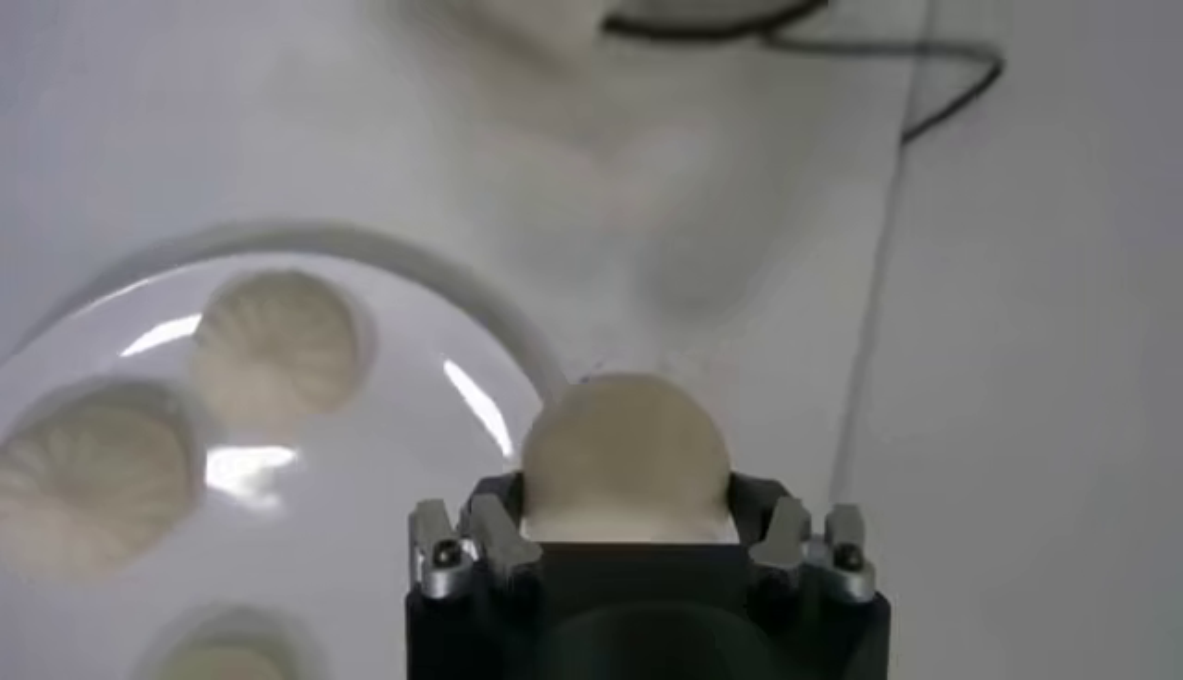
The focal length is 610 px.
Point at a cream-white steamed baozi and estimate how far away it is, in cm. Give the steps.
Location: (278, 357)
Edge pixels: (194, 383), (352, 319)
Apparent size = sqrt((352 - 194)^2 + (383 - 319)^2) = 170 px
Physical size: about 8.7 cm
Depth = focal length * physical size / apparent size = 610 * 8.7 / 170 = 31.2 cm
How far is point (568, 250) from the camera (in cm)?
38.9
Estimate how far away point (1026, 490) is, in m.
0.48
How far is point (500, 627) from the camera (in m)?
0.14
